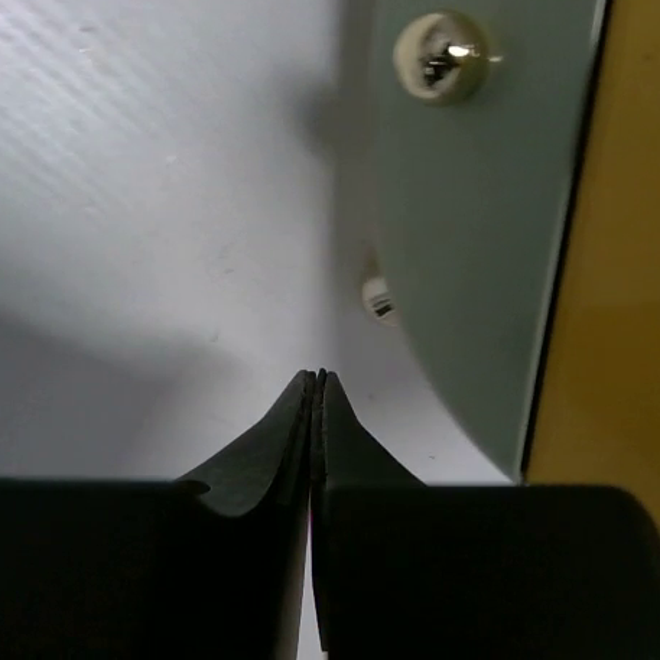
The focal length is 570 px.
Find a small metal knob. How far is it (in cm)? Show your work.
Location: (444, 59)
Edge pixels: (408, 24), (473, 90)
Size in pixels = √((473 - 408)² + (90 - 24)²) = 93 px
Physical size ≈ 2.2 cm
Depth = focal length × physical size / size in pixels = 570 × 2.2 / 93 = 13.5 cm
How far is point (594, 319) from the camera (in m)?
0.123
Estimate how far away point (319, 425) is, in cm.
10.7
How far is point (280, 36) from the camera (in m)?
0.175
